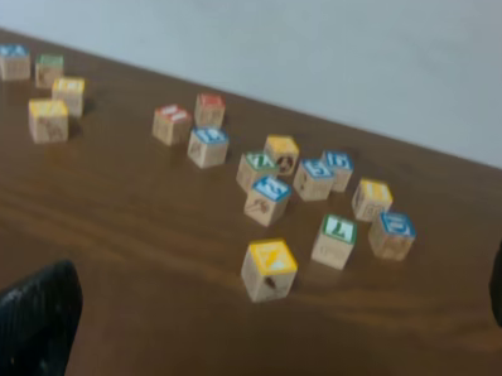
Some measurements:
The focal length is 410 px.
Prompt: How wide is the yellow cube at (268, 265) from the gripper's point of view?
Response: That'd be about 4.4 cm.

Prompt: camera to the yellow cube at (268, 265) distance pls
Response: 29.7 cm from the camera.

